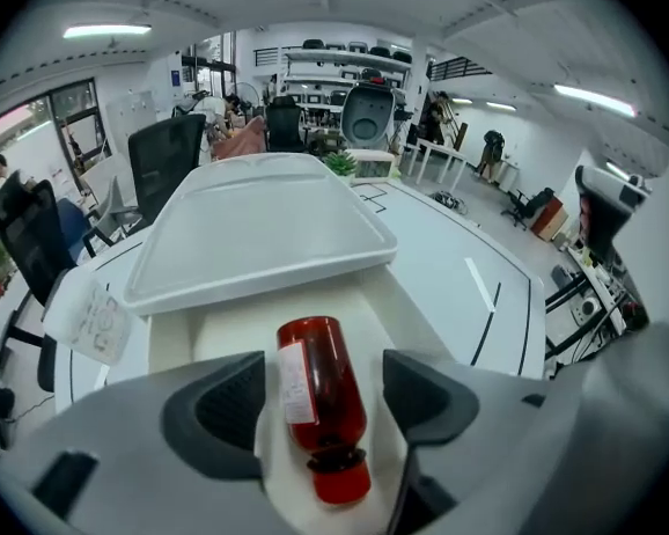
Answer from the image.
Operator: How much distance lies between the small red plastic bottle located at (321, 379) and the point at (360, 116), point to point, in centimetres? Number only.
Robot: 138.2
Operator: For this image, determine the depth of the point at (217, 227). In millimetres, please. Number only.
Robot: 128
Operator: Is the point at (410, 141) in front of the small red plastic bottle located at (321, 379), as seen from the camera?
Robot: nope
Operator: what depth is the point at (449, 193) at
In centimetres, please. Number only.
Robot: 245.7
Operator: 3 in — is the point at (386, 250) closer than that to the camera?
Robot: nope
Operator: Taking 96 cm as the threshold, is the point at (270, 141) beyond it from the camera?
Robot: yep
